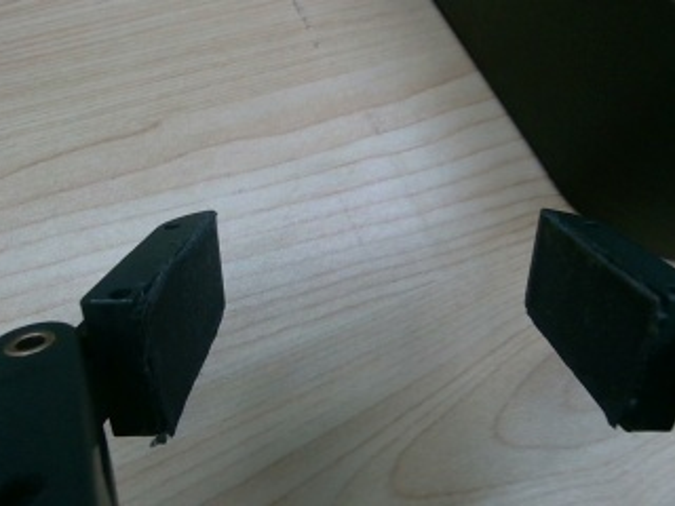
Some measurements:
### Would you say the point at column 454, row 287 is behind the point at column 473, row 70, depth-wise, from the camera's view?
no

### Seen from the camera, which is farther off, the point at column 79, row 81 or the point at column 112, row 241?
point at column 79, row 81

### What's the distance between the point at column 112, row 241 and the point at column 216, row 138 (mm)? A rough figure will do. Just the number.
47

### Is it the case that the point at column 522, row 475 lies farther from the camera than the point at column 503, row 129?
no

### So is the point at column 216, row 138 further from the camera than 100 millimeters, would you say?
yes

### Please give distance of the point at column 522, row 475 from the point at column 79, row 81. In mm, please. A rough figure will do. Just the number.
187

